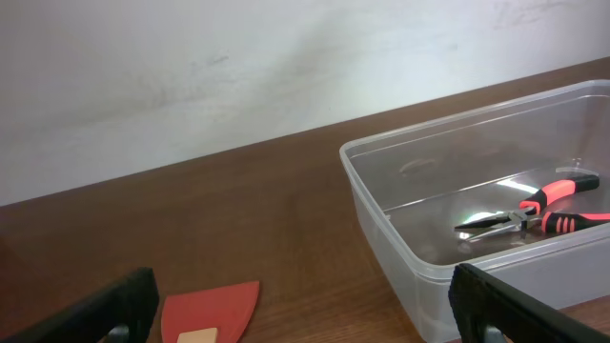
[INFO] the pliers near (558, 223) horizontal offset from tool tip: 9.4 inches right
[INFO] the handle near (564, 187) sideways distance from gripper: 10.9 inches right
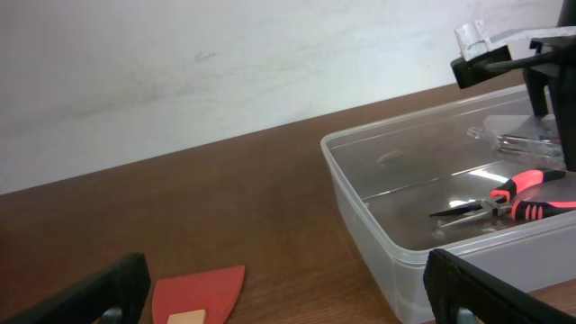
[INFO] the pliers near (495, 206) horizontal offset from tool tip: 8.7 inches right
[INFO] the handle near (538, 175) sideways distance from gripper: 11.1 inches right
